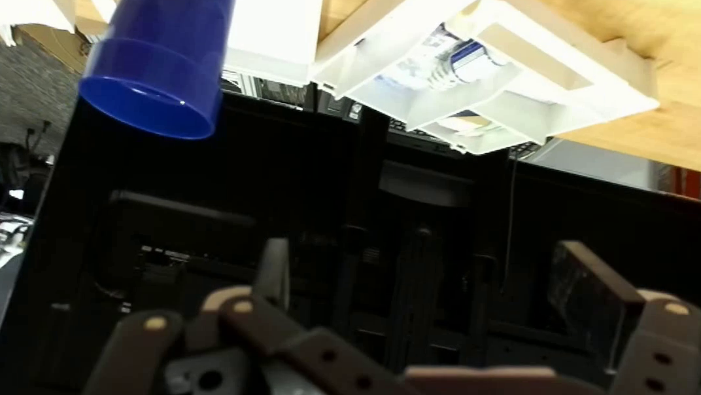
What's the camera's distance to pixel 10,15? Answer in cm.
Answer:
Somewhere near 45.8 centimetres.
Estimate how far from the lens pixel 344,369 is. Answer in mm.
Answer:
Pixel 344,369 sits about 86 millimetres away.
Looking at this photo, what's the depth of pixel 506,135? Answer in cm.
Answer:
52.2 centimetres or so.
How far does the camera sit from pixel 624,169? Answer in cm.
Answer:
Looks like 138.6 centimetres.
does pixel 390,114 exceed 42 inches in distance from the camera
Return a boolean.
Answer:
False
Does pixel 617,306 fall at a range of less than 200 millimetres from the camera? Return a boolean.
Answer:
True
